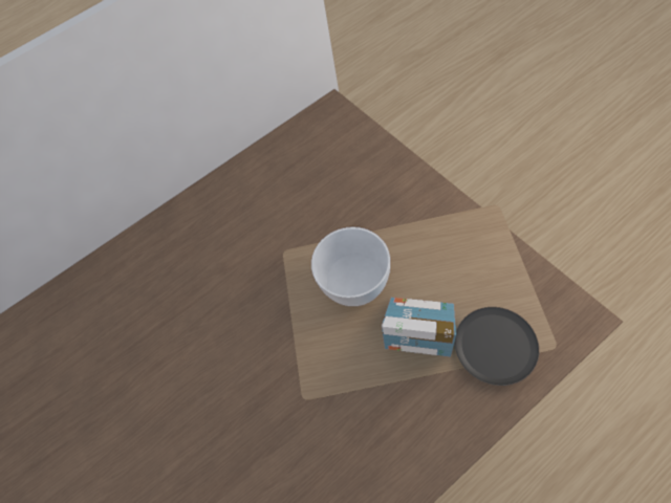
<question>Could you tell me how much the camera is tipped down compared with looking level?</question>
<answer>Roughly 60 degrees.</answer>
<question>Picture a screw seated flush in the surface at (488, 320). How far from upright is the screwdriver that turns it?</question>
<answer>Roughly 2 degrees.</answer>
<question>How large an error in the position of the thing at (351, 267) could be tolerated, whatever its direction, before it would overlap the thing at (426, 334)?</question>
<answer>Roughly 23 millimetres.</answer>
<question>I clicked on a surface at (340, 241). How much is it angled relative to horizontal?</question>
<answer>Roughly 82 degrees.</answer>
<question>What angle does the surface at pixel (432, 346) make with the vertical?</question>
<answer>Roughly 0 degrees.</answer>
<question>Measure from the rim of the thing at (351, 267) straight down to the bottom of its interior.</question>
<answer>Roughly 77 millimetres.</answer>
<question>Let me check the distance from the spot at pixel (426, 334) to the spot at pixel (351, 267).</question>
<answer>Roughly 245 millimetres.</answer>
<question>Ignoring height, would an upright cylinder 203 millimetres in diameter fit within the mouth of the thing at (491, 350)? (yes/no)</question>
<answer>No.</answer>
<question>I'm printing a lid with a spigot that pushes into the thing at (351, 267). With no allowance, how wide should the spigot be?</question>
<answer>Roughly 140 millimetres.</answer>
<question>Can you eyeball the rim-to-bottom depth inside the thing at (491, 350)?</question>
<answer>Roughly 8 millimetres.</answer>
